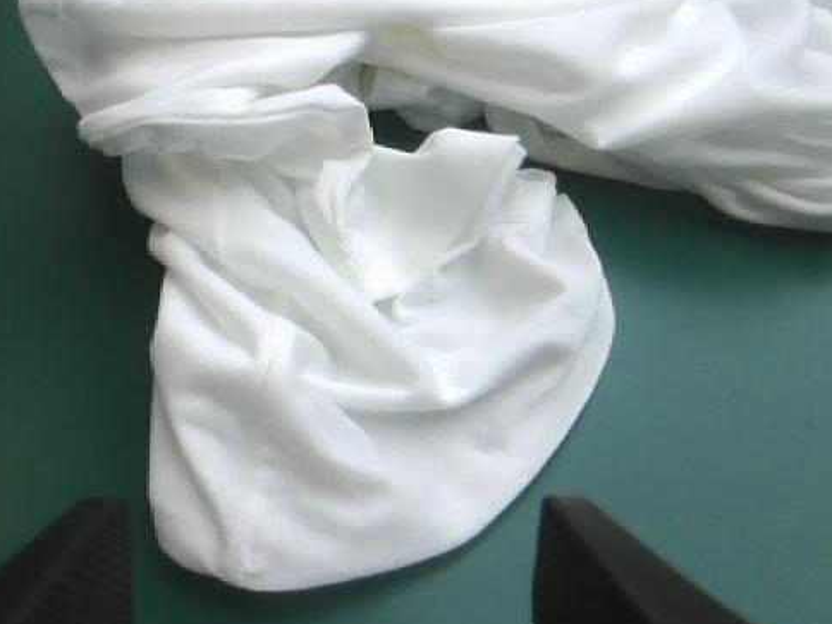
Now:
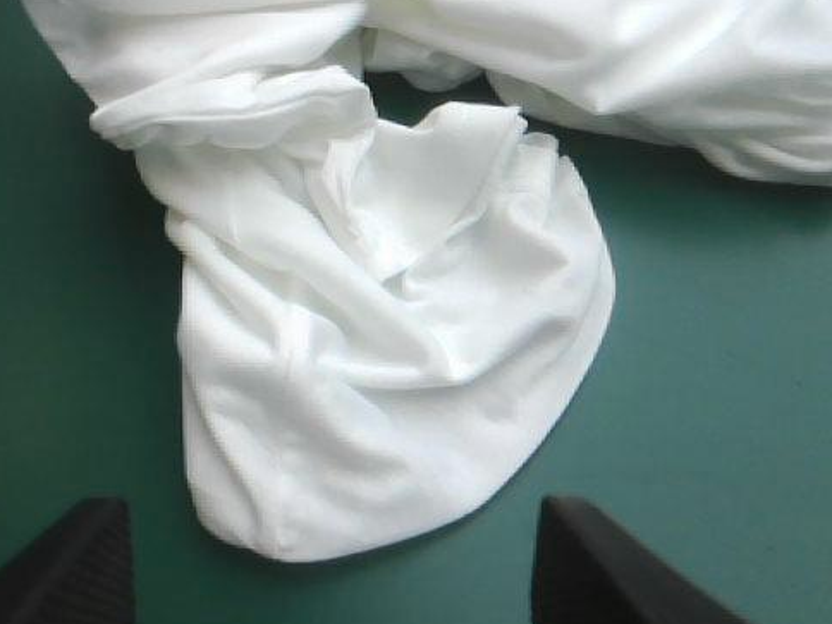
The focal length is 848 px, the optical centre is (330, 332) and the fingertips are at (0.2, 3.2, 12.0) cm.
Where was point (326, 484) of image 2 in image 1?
[302, 506]
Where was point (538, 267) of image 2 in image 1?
[536, 294]
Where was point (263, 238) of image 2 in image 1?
[250, 251]
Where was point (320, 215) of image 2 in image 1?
[310, 234]
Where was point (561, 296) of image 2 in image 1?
[559, 323]
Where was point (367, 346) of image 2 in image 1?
[353, 365]
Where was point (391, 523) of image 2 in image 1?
[371, 552]
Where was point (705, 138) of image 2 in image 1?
[707, 178]
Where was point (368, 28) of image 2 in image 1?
[368, 65]
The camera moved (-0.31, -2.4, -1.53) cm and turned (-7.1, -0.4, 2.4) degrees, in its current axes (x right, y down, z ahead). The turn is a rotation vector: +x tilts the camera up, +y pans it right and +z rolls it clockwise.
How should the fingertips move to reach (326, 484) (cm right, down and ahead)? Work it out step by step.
Same point in image 1: (302, 506)
Lens distortion: small
Without the rotation = (302, 506) rotated by (7.1, 0.4, -2.4) degrees = (313, 400)
Disparity in y = 400 - 484 = -84 px
Pixels from centre = 400 - 332 = 68 px
Depth = (focal length * move down - pixels from centre * move ahead) / disparity = (848 * (-2.4) - 68 * (-1.53)) / (-84) = (-2035.2 - (-104.04)) / (-84) = -1931.16 / (-84) = 23.0 cm
Right of the camera = (x - centre x) * depth / focal length = (326 - 330) * 23.0 / 848 = -0.1 cm
Down from the camera = (y - centre y) * depth / focal length = (484 - 332) * 23.0 / 848 = 4.1 cm
From the fingertips = (right, down, depth) - fingertips = (-0.1, 4.1, 23.0) - (0.2, 3.2, 12.0) = (-0.3, 0.9, 11.0) cm
Between the fingers? no
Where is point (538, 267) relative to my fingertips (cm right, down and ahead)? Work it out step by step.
Same point in image 1: (536, 294)
Lens distortion: small
Without the rotation = (536, 294) rotated by (7.1, 0.4, -2.4) degrees = (541, 179)
Disparity in y = 179 - 267 = -88 px
Pixels from centre = 179 - 332 = -153 px
Depth = (focal length * move down - pixels from centre * move ahead) / disparity = (848 * (-2.4) - (-153) * (-1.53)) / (-88) = (-2035.2 - 234.09) / (-88) = -2269.29 / (-88) = 25.8 cm
Right of the camera = (x - centre x) * depth / focal length = (538 - 330) * 25.8 / 848 = 6.3 cm
Down from the camera = (y - centre y) * depth / focal length = (267 - 332) * 25.8 / 848 = -2.0 cm
From the fingertips = (right, down, depth) - fingertips = (6.3, -2.0, 25.8) - (0.2, 3.2, 12.0) = (6.1, -5.2, 13.8) cm
Between the fingers? no
